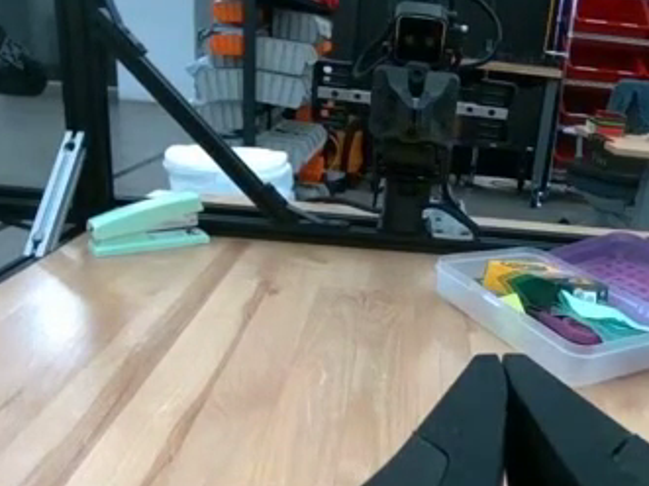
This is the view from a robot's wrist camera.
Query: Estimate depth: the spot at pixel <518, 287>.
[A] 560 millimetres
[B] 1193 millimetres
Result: A
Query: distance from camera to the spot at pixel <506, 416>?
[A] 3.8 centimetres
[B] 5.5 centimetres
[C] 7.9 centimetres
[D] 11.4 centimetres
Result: C
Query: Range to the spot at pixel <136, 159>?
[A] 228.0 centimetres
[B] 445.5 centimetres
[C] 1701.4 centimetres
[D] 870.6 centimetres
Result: B
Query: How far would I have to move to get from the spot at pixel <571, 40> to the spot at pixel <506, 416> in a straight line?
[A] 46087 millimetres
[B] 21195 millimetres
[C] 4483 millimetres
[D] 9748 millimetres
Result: C
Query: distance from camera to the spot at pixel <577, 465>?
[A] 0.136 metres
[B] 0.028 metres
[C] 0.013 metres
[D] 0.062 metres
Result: D
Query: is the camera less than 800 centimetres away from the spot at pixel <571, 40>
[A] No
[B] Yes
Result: B
